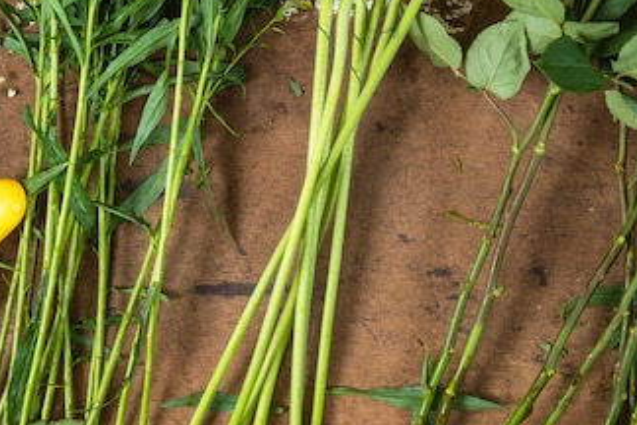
Q: The length of the green leaf seen at x=413, y=398 is what?
[a] 12 centimeters
[b] 25 centimeters
A: a
Q: distance camera the green leaf seen at x=413, y=398
[a] 121 centimeters
[b] 59 centimeters
A: a
Q: narrower than 4 centimeters, the green leaf seen at x=413, y=398?
[a] No
[b] Yes
A: b
